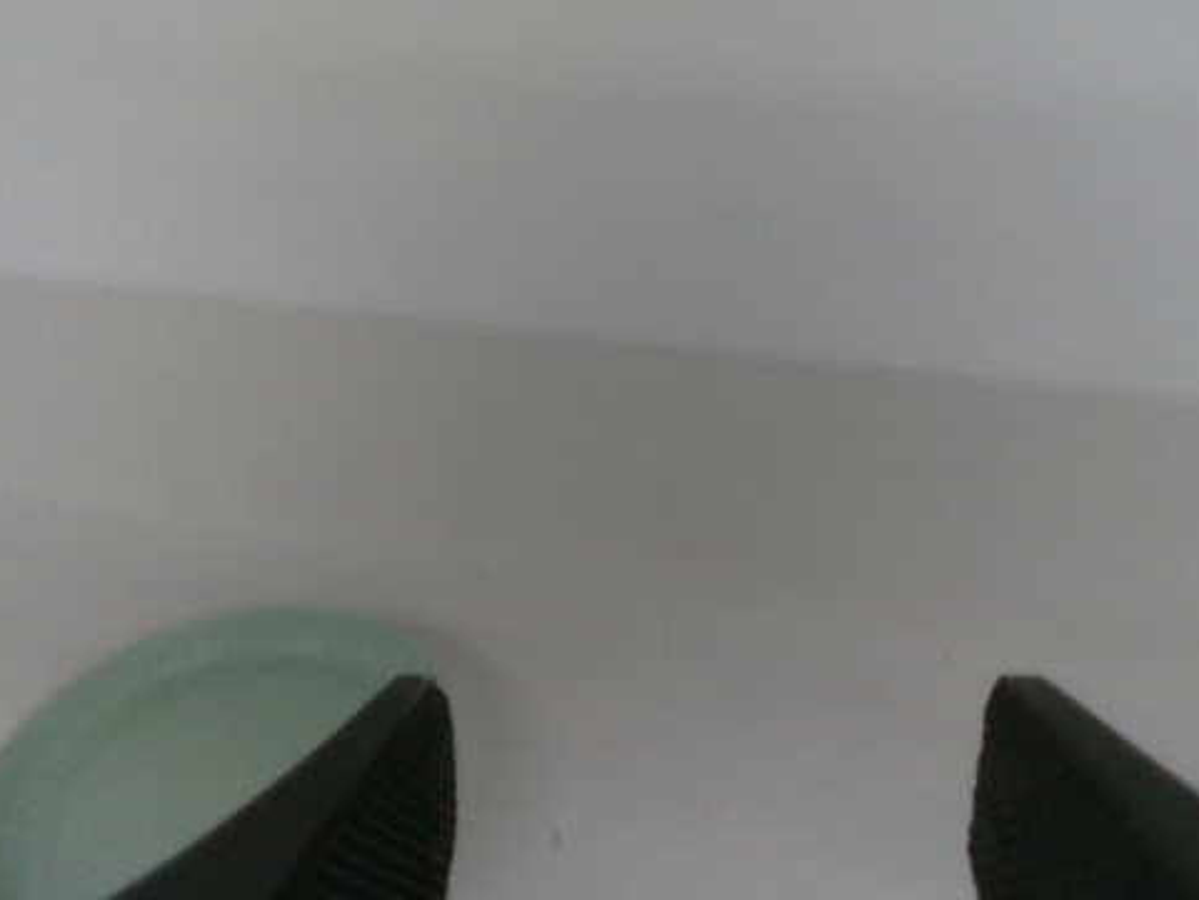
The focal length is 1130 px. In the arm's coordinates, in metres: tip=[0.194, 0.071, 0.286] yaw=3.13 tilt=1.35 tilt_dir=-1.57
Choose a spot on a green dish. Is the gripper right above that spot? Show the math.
Green dish: pixel (176, 728)
Where the gripper would land: below the picture
Offset right in the picture ≈ -0.226 m
Offset up in the picture ≈ 0.253 m
Picture right, in the arm's axes = (cos(yaw), sin(yaw)) = (cos(3.13), sin(3.13)) = (-1.000, 0.012)
Picture up, in the arm's axes = (-sin(yaw), cos(yaw)) = (-0.012, -1.000)
Move = offset right × picture right + offset up × picture up = -0.226 × (-1.000, 0.012) + 0.253 × (-0.012, -1.000) = (0.223, -0.256) m
Target = tip + move = (0.194, 0.071) + (0.223, -0.256) = (0.417, -0.185) m
Length of the move = √(0.223² + (-0.256)²) = 0.340 m
Lined up (within 0.02 m)? 0.340 ≥ 0.02, so no
